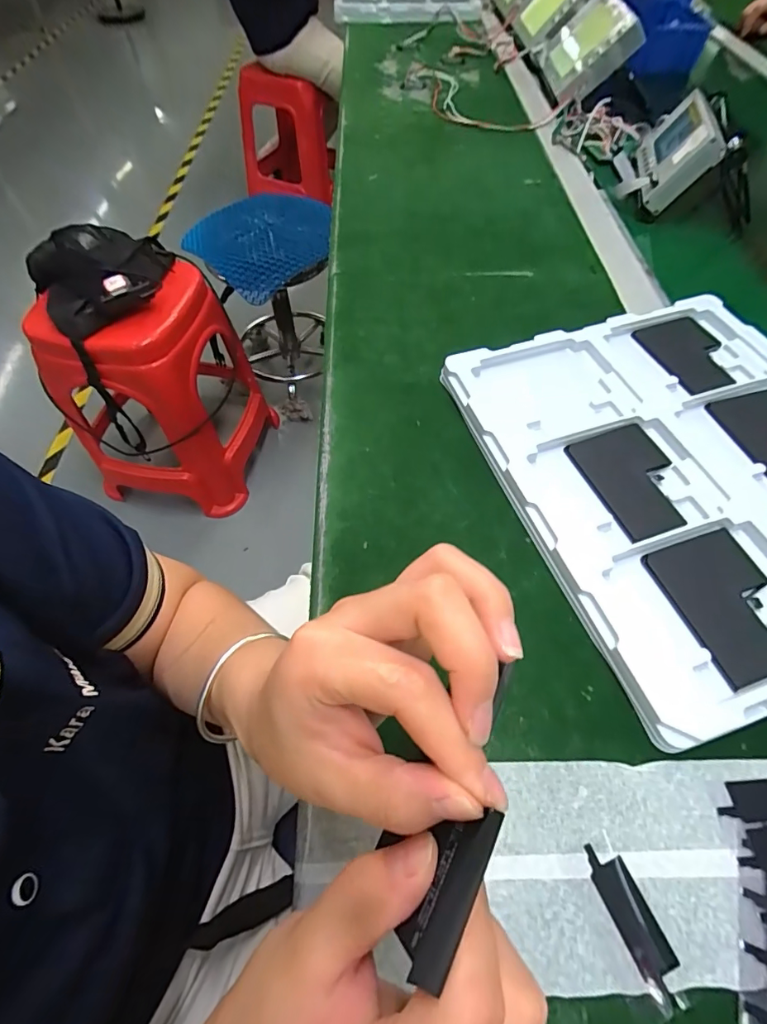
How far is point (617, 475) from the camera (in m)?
0.337
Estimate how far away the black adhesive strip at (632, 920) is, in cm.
21.9
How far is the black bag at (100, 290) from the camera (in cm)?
90.1
